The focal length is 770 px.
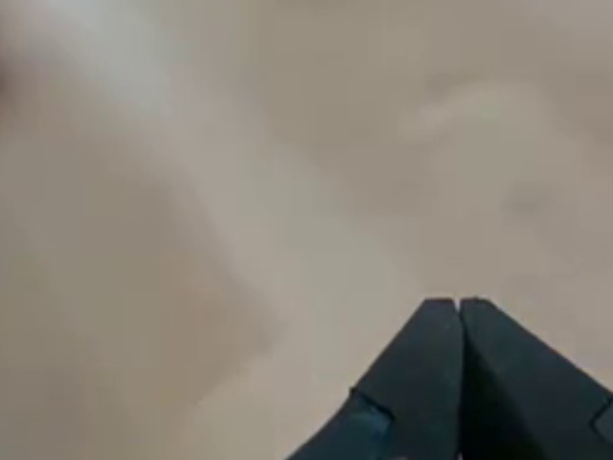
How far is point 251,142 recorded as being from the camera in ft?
1.17

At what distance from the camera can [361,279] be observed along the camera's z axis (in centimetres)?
29.6

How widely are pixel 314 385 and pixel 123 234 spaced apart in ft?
0.40

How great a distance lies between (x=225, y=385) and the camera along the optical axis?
0.942 feet

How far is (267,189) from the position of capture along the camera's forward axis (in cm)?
33.7

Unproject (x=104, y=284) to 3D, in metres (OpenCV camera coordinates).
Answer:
(-0.084, 0.022, 0.333)

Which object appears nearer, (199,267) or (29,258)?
(199,267)

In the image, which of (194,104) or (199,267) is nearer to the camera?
(199,267)

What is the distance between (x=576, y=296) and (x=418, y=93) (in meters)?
0.13

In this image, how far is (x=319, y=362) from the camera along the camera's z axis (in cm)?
28.0

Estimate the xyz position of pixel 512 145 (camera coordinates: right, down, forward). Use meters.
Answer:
(0.087, -0.036, 0.311)

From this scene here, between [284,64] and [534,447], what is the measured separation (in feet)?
1.09

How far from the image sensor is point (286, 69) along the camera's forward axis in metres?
0.38

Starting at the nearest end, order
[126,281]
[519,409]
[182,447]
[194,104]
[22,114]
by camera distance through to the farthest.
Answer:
1. [519,409]
2. [182,447]
3. [126,281]
4. [194,104]
5. [22,114]

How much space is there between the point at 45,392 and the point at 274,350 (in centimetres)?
9.2

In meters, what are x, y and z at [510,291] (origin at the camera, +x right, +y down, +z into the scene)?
(0.075, 0.022, 0.274)

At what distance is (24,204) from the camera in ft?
1.24

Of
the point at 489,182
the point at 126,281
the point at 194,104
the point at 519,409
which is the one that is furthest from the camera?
the point at 194,104

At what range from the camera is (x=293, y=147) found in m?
0.35

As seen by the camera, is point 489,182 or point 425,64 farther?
point 425,64

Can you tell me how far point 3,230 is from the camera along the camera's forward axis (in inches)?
14.57

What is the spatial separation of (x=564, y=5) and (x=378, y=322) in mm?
185

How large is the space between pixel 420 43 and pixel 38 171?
19.7 cm
